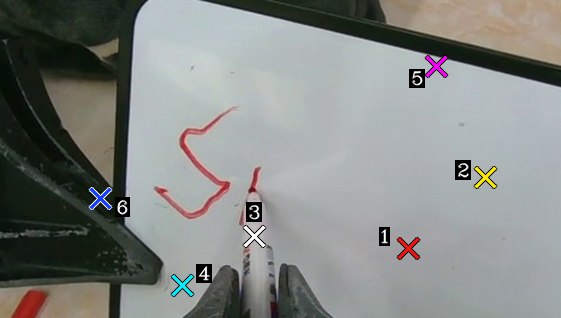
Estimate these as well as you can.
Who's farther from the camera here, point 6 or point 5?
point 6
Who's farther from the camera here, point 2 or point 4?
point 4
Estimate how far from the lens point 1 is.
0.192 m
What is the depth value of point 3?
0.161 m
